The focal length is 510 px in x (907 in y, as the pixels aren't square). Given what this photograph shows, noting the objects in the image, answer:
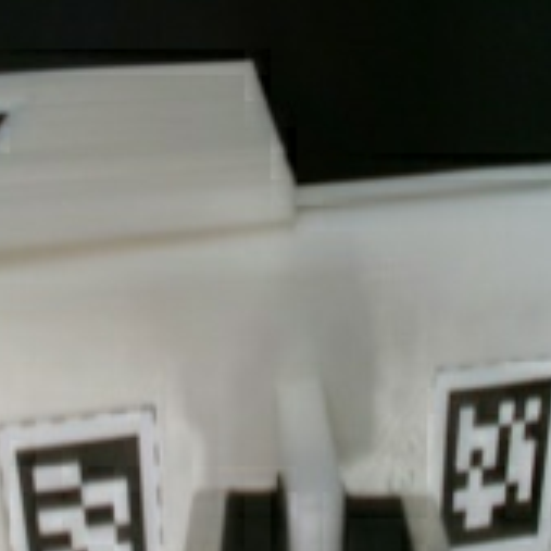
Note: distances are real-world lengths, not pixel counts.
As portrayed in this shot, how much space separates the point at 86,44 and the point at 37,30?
0.011 m

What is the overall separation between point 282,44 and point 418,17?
0.119 feet

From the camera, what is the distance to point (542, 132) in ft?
0.480

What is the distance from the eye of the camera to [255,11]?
12.7cm

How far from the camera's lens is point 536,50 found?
0.462 ft

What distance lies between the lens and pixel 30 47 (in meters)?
0.121

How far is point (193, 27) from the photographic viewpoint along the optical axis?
0.126m

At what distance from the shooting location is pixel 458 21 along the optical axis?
13.6 centimetres

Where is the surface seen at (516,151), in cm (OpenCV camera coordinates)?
(6.9, -2.0, 14.7)

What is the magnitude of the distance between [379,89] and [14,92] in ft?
0.292

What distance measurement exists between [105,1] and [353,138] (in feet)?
0.215

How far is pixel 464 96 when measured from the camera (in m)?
0.141

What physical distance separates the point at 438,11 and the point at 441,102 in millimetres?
14

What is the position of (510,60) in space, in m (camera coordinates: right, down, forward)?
(0.064, -0.033, 0.140)

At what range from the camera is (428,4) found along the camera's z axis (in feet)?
0.438

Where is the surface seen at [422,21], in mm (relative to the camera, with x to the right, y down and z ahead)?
(38, -38, 134)

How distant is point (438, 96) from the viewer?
0.139 m
